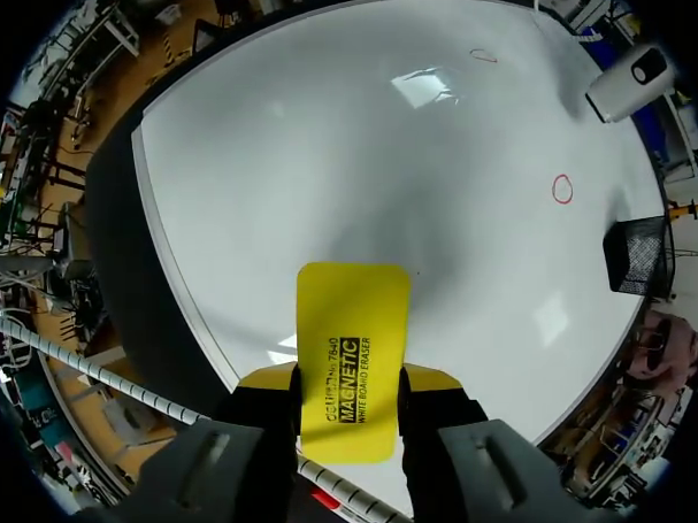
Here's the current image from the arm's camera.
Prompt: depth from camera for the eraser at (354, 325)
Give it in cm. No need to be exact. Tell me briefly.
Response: Maybe 9 centimeters.

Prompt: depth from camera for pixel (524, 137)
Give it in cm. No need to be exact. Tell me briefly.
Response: Maybe 16 centimeters.

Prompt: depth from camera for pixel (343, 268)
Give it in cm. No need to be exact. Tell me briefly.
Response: Maybe 9 centimeters.

